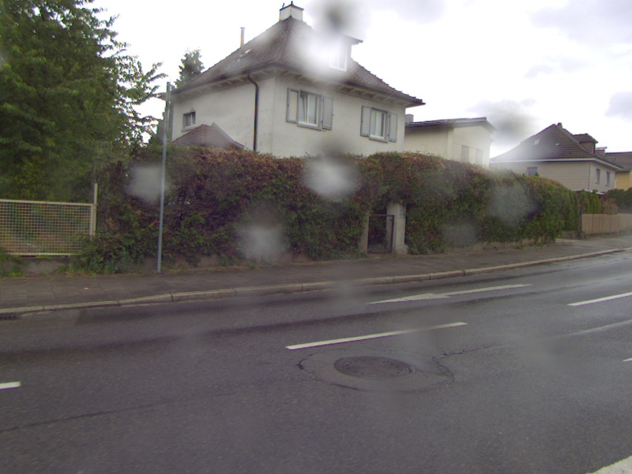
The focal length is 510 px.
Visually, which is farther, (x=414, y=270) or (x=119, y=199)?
(x=414, y=270)

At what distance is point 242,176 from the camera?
11493mm

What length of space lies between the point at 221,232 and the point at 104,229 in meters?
2.65

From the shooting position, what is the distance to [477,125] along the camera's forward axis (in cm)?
4064

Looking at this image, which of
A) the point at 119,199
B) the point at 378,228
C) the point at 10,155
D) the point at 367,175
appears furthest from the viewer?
the point at 378,228

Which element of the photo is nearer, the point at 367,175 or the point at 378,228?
the point at 367,175

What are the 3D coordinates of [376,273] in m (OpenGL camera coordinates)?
(1.28, -0.75, -11.33)

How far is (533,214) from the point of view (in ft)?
70.2

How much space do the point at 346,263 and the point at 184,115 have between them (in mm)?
15309

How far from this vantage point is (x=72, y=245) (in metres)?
9.72

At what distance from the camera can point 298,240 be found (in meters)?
12.8

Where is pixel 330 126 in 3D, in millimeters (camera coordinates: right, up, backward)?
(563, 4536, -21651)

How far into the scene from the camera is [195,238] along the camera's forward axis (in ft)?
36.5

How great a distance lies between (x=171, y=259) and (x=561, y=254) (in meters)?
12.7

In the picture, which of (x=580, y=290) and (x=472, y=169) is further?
(x=472, y=169)

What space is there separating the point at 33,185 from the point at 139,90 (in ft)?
12.8

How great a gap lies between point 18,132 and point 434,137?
3221cm

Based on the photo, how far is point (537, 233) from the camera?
22502 millimetres

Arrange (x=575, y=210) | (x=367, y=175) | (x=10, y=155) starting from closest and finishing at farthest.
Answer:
(x=10, y=155), (x=367, y=175), (x=575, y=210)

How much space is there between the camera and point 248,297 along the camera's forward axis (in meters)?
11.9

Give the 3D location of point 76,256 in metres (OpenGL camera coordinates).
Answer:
(-4.82, -0.39, -9.67)

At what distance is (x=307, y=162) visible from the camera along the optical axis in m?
12.5

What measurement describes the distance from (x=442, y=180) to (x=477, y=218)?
3044 millimetres
